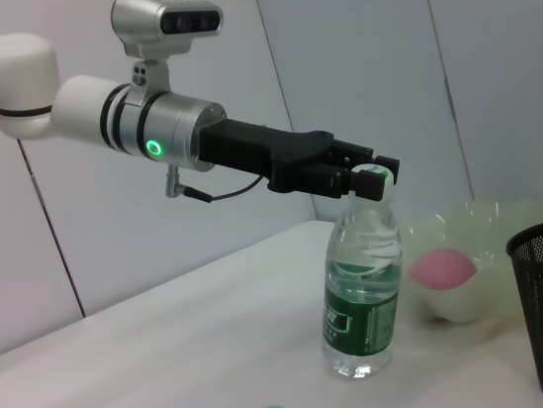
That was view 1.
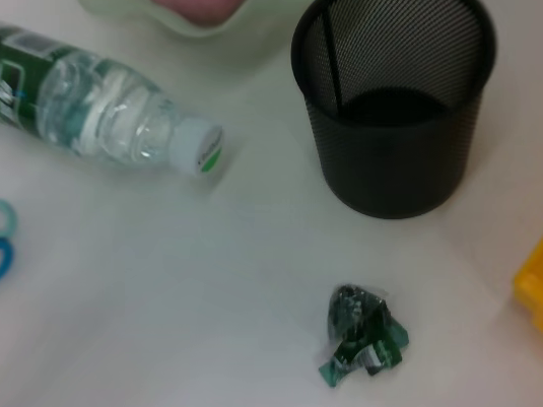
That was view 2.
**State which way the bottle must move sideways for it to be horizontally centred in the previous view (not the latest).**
left

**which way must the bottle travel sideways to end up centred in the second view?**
right

